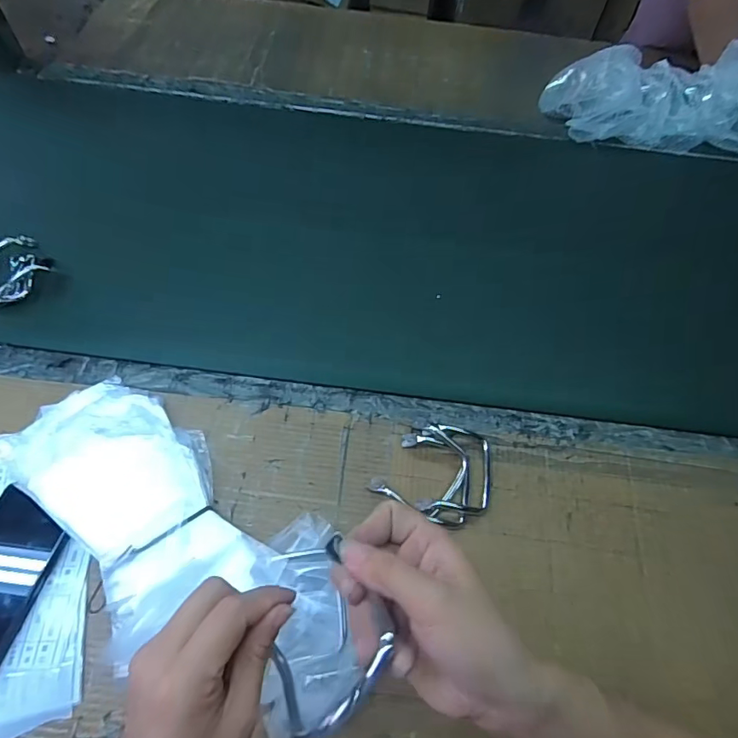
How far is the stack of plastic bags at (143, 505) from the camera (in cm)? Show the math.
Edges: (42, 407), (172, 616)
Real span ≈ 23.6 cm
Apparent span = √((172 − 42)² + (616 − 407)²) = 246 px
Focal length ≈ 480 px
Depth = focal length × real span ÷ apparent span = 480 × 23.6 ÷ 246 = 46.0 cm
